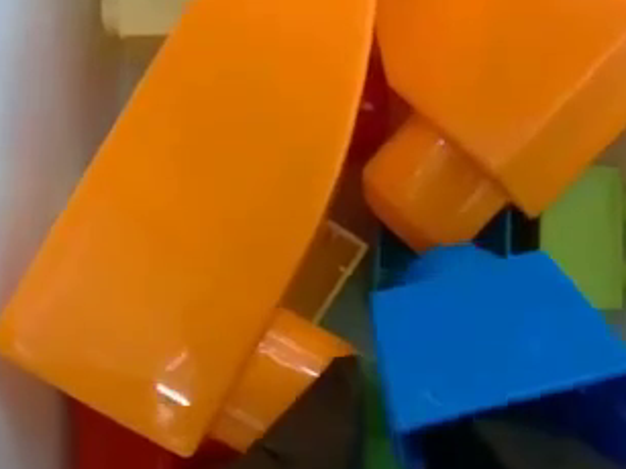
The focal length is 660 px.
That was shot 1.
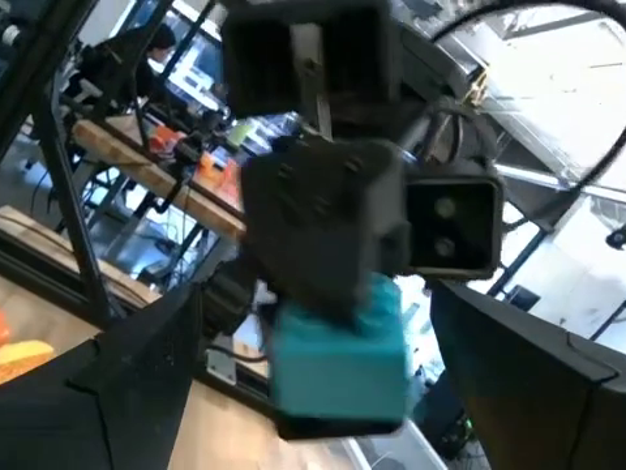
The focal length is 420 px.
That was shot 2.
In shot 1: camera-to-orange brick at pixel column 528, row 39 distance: 12 centimetres
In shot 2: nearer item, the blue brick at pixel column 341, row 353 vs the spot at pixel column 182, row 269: the blue brick at pixel column 341, row 353
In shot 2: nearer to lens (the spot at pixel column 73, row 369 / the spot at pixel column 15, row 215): the spot at pixel column 73, row 369
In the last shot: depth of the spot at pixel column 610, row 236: 443 centimetres
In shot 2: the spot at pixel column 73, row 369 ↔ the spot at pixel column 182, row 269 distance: 259 centimetres
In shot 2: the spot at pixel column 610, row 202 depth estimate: 449 centimetres
